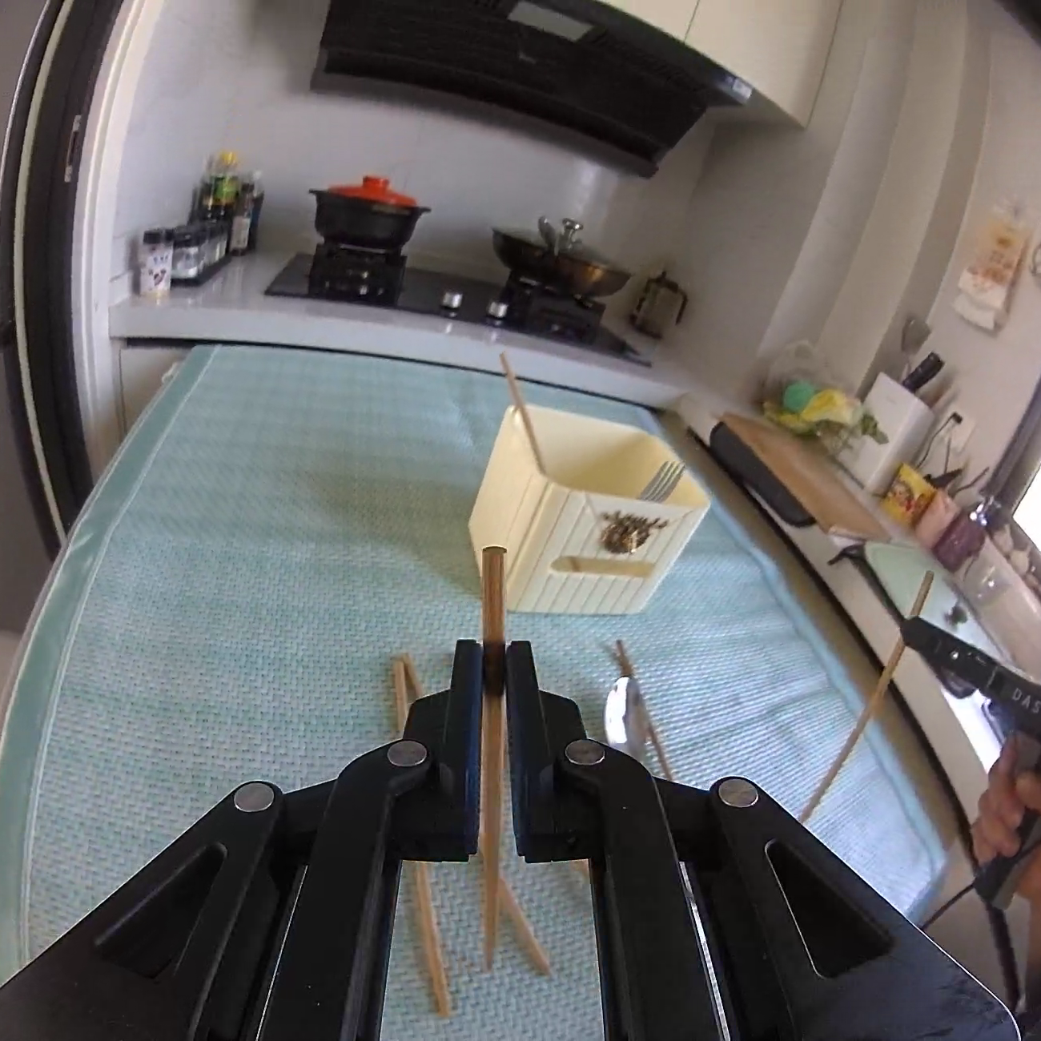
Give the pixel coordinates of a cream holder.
x=576, y=512
